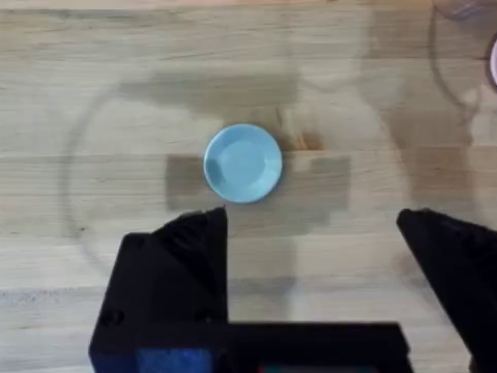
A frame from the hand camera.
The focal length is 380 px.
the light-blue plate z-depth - 39 cm
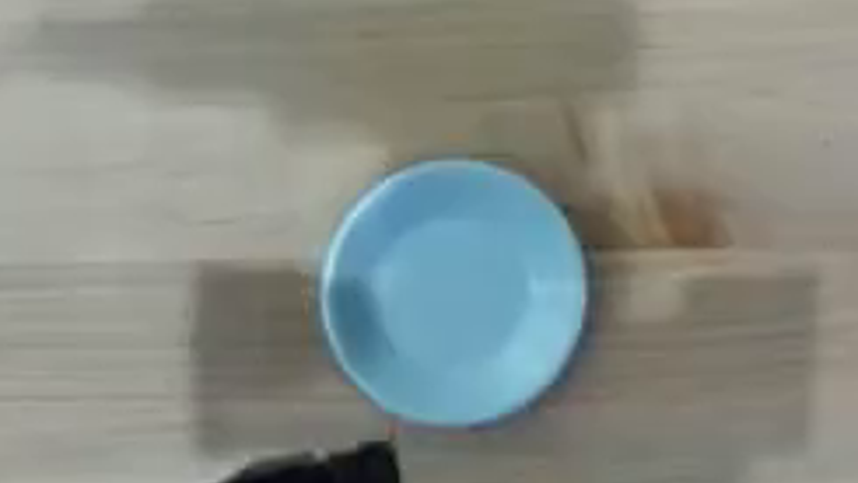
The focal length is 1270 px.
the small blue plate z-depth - 39 cm
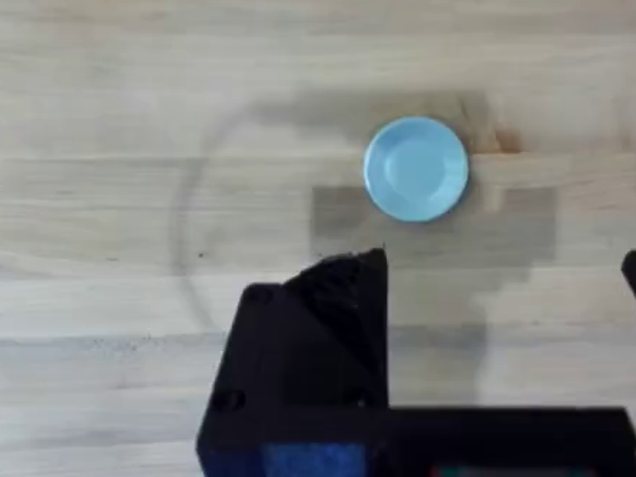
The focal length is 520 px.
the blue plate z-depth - 40 cm
